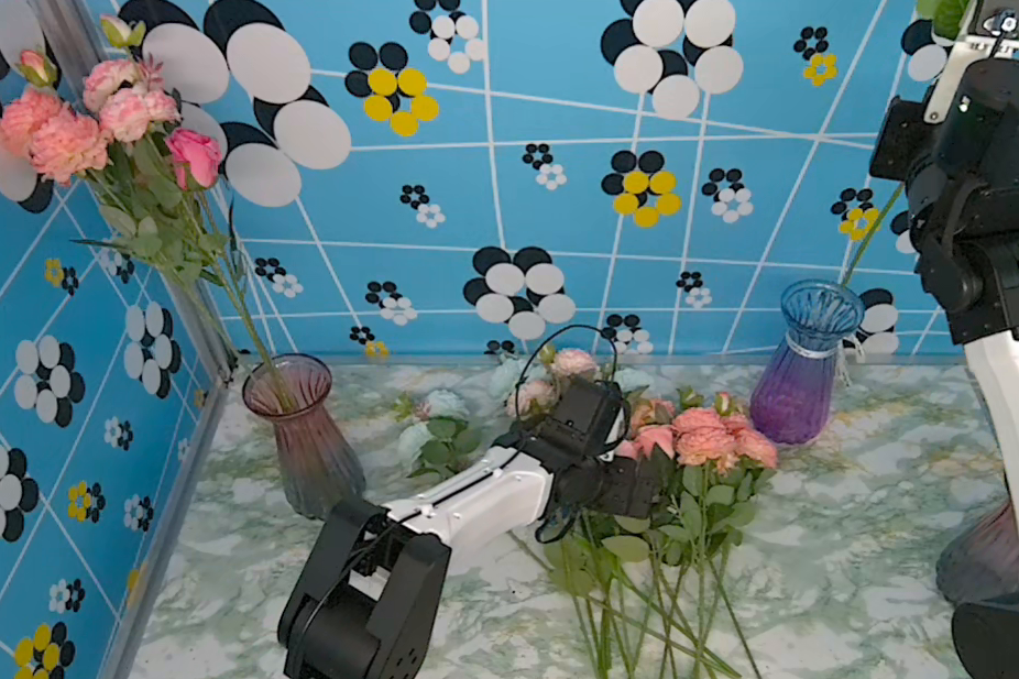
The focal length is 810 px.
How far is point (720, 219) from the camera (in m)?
1.08
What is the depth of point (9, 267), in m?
0.81
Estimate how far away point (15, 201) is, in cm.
81.0
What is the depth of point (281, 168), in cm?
101.9
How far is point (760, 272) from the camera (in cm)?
115.4
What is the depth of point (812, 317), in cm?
103.5
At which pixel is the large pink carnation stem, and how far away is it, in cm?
(52, 139), 74.5 cm
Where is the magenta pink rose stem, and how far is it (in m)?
(194, 155), 0.798 m
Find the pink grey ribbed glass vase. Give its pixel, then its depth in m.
(324, 480), 0.992 m
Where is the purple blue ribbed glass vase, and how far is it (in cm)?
(793, 390), 119.1 cm
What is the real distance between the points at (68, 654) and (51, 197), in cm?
50.0
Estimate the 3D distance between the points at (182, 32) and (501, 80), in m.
0.35
